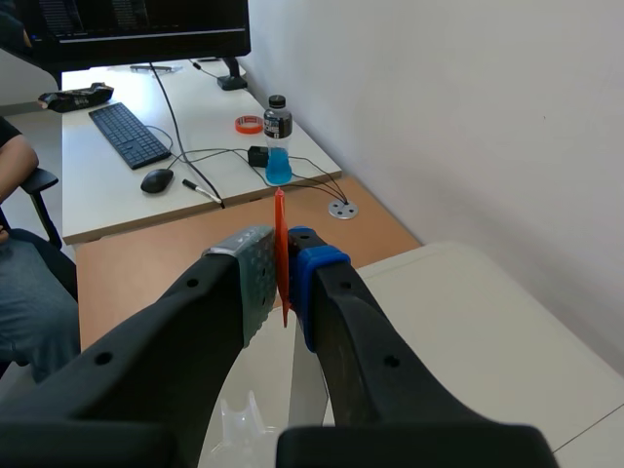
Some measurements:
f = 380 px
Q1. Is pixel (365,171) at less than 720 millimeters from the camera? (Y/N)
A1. N

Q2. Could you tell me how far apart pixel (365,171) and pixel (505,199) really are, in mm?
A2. About 429 millimeters

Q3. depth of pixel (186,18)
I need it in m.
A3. About 1.131 meters

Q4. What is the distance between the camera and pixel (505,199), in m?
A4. About 0.641 meters

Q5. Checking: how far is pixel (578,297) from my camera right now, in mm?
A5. About 573 millimeters

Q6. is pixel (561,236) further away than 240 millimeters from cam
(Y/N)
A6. Y

